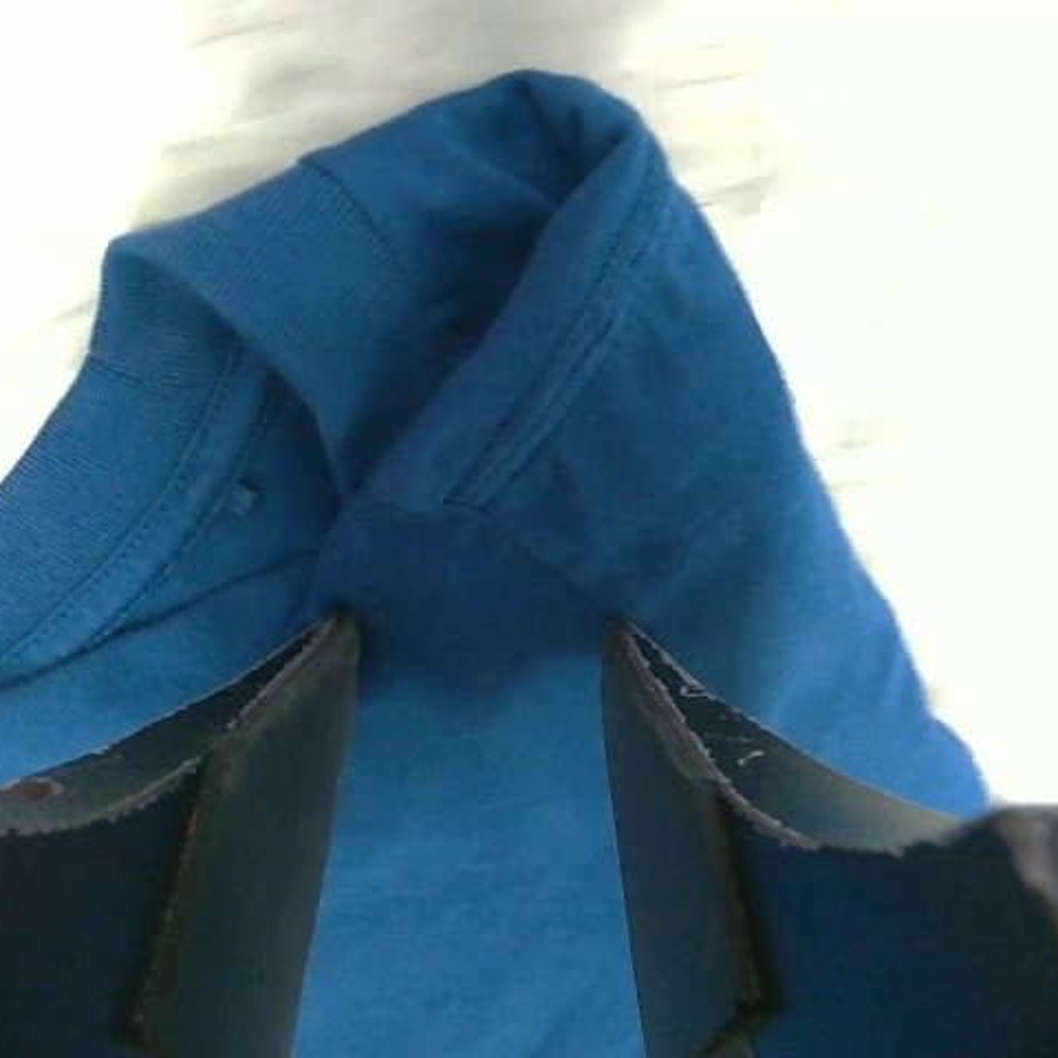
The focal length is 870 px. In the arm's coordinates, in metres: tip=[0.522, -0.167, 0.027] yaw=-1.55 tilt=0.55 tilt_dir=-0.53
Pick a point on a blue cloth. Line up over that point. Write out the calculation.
Blue cloth: at (448, 384)
Where the gripper would land: (476, 637)
Offset right in the image: about -0.006 m
Offset up in the image: about 0.047 m
Image right, in the arm's axes = (cos(yaw), sin(yaw)) = (cos(-1.55), sin(-1.55)) = (0.021, -1.000)
Image up, in the arm's axes = (-sin(yaw), cos(yaw)) = (1.000, 0.021)
Move = offset right * image right + offset up * image up = -0.006 * (0.021, -1.000) + 0.047 * (1.000, 0.021) = (0.047, 0.007) m
New position = tip + move = (0.522, -0.167) + (0.047, 0.007) = (0.569, -0.160) m
Distance to move = sqrt(0.047^2 + 0.007^2) = 0.048 m
Lined up before moving (within 0.02 m)? 0.048 >= 0.02, so no
